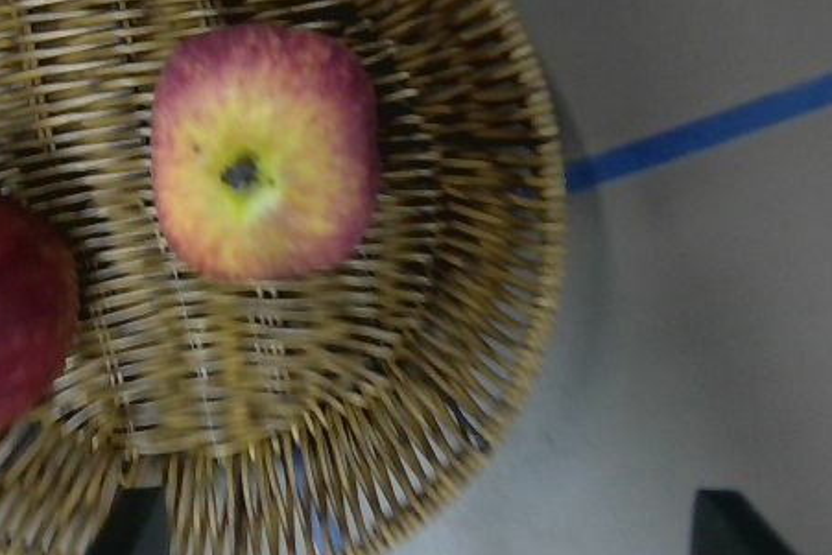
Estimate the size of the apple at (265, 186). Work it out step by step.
True size ≈ 6.9 cm
Edges: (265, 24), (265, 279)
Size in pixels = 279 - 24 = 255 px
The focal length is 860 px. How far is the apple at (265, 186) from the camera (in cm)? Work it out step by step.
Distance = focal length × true size / size in pixels = 860 × 6.9 / 255 = 23.3 cm
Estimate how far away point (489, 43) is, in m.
0.245
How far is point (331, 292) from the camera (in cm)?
29.6
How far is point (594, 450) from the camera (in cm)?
30.9
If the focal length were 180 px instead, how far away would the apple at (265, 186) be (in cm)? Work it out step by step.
Distance = focal length × true size / size in pixels = 180 × 6.9 / 255 = 4.9 cm
